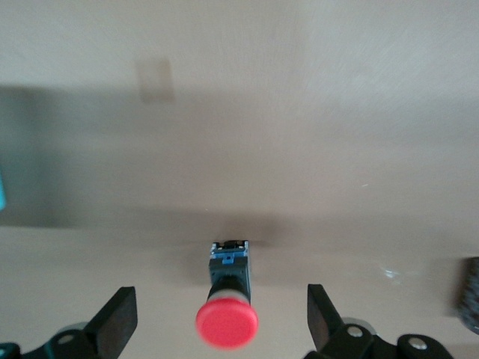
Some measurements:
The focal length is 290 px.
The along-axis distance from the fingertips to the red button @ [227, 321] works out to 1.5 cm.
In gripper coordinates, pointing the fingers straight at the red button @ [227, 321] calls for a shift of 0.1 cm right and 2.7 cm down.
